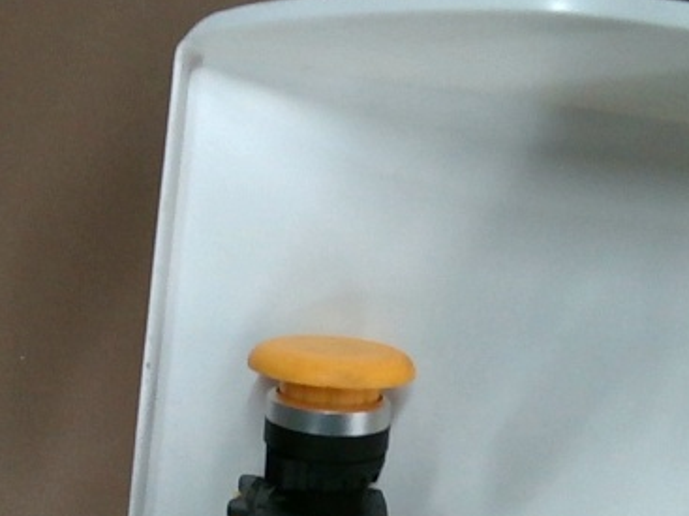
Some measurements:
How far apart, point to point, are the yellow button at (314, 515) and the drawer floor at (629, 278)? Tell me briefly.
Approximately 11 centimetres.

Farther one, the drawer floor at (629, 278) or the yellow button at (314, 515)? Answer in a sentence.
The drawer floor is further away.

please estimate depth for the point at (376, 389)
Answer in a sentence.
I'd say 18 centimetres.

So how far is the point at (21, 242) from the point at (451, 299)? Answer in a sentence.
I'd say 29 centimetres.

Work out how far the point at (192, 316) is from the camera's viewpoint. Tell me briefly.
20 centimetres or so.

If I'm looking through this camera, how far away is the point at (21, 242)? Tell me briefly.
41 centimetres or so.

For my depth test, please say which of the point at (451, 299) and the point at (669, 89) is the farther object. Tell me briefly.
Farther: the point at (451, 299)

distance from camera to the point at (17, 17)? Tell me briefly.
Approximately 41 centimetres.

